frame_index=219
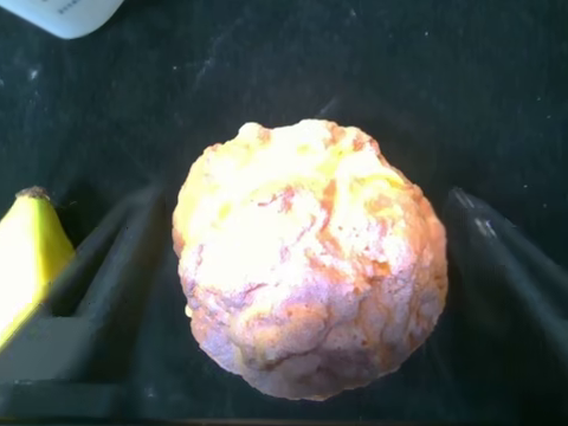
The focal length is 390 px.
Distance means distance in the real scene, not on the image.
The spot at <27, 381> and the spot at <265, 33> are 11.2 centimetres apart.
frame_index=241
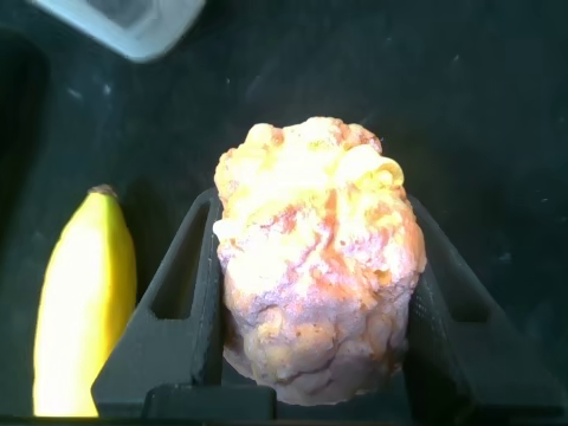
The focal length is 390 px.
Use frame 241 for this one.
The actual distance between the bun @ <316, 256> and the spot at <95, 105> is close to 12.2 centimetres.
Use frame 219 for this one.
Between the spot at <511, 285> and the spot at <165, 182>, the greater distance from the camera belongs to the spot at <165, 182>.
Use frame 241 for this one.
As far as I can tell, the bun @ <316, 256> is 8.9 centimetres from the camera.
